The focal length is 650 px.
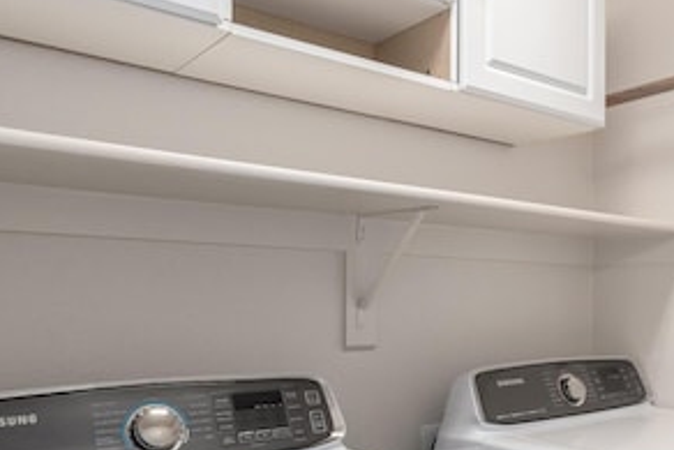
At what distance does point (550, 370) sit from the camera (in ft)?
5.26

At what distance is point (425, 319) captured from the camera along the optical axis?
176 centimetres

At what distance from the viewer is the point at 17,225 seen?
1.38 metres

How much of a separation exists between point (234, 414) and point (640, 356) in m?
1.28

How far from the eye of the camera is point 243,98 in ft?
5.34

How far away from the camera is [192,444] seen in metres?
1.20

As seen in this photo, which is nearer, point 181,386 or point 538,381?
point 181,386

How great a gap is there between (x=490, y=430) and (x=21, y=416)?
88 cm

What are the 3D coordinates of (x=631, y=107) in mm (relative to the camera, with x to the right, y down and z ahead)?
(933, -380, 1976)

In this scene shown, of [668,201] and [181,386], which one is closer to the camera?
[181,386]

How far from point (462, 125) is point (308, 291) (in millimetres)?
622

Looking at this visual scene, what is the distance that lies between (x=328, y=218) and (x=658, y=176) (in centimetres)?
102

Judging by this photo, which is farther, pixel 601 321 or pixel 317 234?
pixel 601 321

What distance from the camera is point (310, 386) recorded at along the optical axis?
1367 millimetres

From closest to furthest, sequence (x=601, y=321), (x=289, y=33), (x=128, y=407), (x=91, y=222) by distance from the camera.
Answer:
(x=128, y=407) < (x=91, y=222) < (x=289, y=33) < (x=601, y=321)

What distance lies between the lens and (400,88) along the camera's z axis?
5.02 ft

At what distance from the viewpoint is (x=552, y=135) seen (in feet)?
5.90

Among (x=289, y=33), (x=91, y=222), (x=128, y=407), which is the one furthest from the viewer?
(x=289, y=33)

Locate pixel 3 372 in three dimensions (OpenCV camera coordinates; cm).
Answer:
(-59, 28, 135)

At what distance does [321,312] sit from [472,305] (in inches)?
18.2

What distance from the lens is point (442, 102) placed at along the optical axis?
161 cm

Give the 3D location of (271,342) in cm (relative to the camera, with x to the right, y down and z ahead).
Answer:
(-14, 28, 158)

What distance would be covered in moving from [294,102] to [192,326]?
58 cm
